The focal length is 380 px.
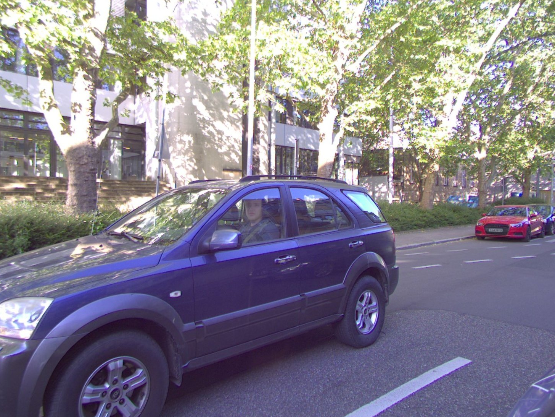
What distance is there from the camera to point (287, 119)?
30.9 meters

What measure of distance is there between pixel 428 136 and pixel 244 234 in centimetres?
1918

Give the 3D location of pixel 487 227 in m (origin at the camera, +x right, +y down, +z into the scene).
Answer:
(8.36, 0.70, 16.21)

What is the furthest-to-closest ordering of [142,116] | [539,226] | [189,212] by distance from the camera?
[142,116]
[539,226]
[189,212]

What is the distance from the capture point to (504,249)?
1256 centimetres

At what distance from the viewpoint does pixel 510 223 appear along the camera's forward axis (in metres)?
15.7

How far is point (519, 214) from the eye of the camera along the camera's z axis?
16.1m

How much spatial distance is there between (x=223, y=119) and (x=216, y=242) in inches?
653

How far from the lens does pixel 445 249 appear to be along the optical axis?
41.7 feet

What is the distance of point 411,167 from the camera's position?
51.0m

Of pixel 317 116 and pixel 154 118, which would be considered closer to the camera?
pixel 317 116

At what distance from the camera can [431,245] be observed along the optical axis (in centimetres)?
1394

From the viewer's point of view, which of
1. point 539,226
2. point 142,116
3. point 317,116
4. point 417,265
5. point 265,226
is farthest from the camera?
point 142,116

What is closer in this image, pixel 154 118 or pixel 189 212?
pixel 189 212

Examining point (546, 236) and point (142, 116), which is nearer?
point (546, 236)

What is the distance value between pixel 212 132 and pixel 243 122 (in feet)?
7.48

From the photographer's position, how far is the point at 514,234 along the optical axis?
15.6m

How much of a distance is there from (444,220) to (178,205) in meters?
19.4

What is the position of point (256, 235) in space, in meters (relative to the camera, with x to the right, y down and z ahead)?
(-0.20, 0.24, 3.55)

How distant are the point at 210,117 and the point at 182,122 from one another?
60.2 inches

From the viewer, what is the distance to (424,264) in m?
9.42

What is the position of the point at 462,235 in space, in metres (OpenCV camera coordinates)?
(7.59, 1.07, 16.63)

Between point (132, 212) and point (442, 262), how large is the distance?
8.26m
